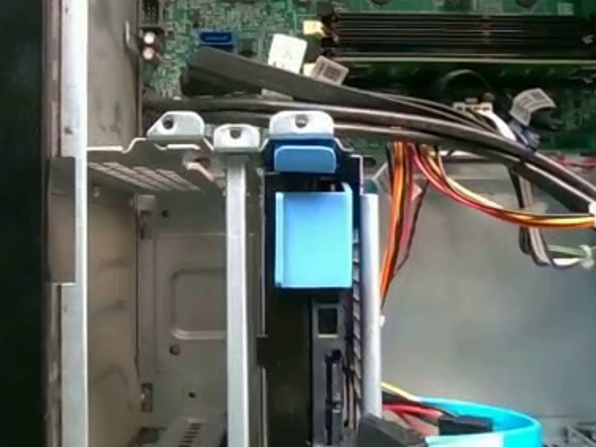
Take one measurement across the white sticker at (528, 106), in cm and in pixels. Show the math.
Physical span ≈ 1.9 cm
Edges: (512, 117), (546, 94)
Span in pixels = √((546 - 512)² + (117 - 94)²) = 41 px
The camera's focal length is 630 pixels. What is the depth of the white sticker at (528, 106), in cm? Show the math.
Depth = focal length · physical span / span in pixels = 630 · 1.9 / 41 = 29.2 cm
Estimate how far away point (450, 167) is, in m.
0.328
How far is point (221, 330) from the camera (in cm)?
32.2
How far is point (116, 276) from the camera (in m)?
0.280
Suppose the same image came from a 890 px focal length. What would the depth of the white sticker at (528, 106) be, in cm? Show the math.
Depth = focal length · physical span / span in pixels = 890 · 1.9 / 41 = 41.2 cm
